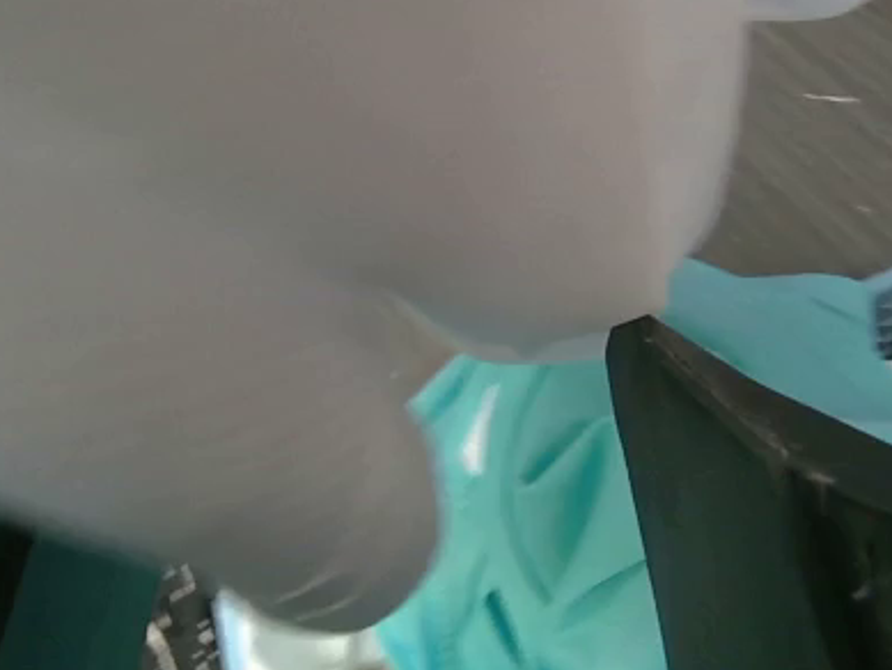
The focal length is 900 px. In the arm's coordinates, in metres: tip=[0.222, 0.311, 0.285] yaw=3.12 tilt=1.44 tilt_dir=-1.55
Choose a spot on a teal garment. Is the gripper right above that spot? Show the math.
Teal garment: pixel (526, 643)
Going straight down, the gripper lands at: (524, 488)
Offset right in the image ≈ -0.008 m
Offset up in the image ≈ -0.032 m
Image right, in the arm's axes = (cos(yaw), sin(yaw)) = (cos(3.12), sin(3.12)) = (-1.000, 0.022)
Image up, in the arm's axes = (-sin(yaw), cos(yaw)) = (-0.022, -1.000)
Move = offset right × image right + offset up × image up = -0.008 × (-1.000, 0.022) + (-0.032) × (-0.022, -1.000) = (0.009, 0.032) m
Target = tip + move = (0.222, 0.311) + (0.009, 0.032) = (0.231, 0.343) m
Distance to move = √(0.009² + 0.032²) = 0.033 m
Lined up (within 0.02 m)? 0.033 ≥ 0.02, so no
